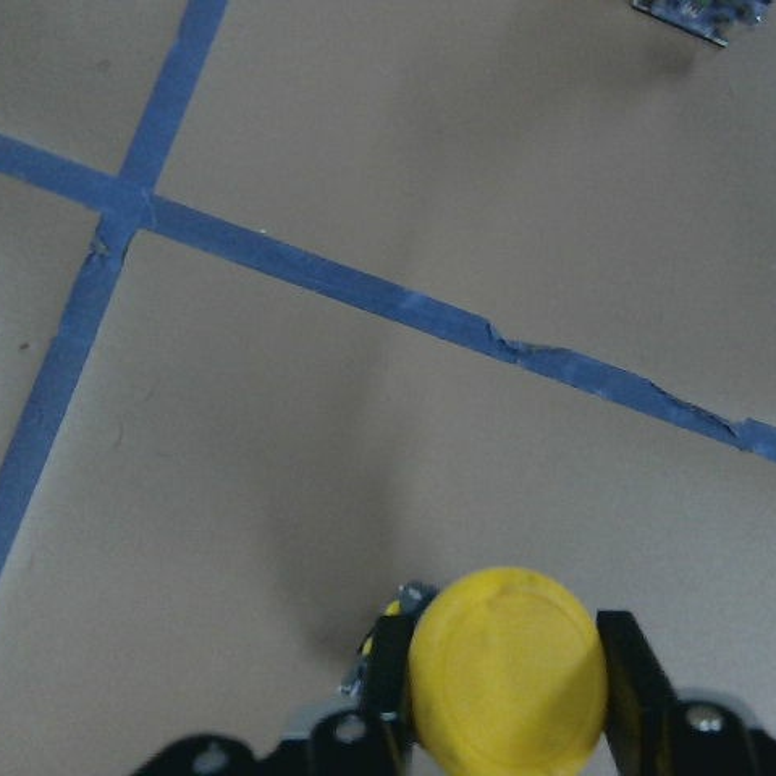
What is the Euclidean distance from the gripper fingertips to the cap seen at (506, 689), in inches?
1.0 inches.
